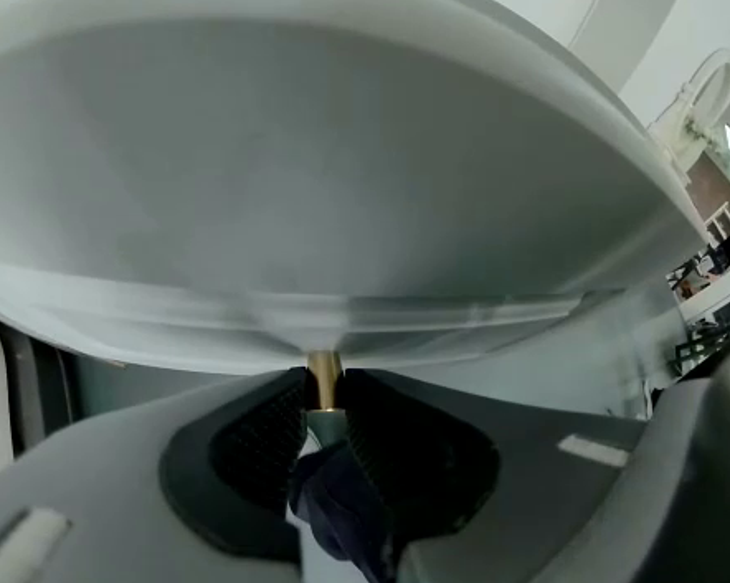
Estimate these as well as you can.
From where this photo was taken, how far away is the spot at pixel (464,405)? 6.5 centimeters.
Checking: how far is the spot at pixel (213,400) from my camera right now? 6.1 centimeters.
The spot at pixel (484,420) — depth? 5.8 centimeters.
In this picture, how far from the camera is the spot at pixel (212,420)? 5.3 centimeters.
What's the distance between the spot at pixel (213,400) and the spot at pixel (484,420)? 7.0 centimeters.
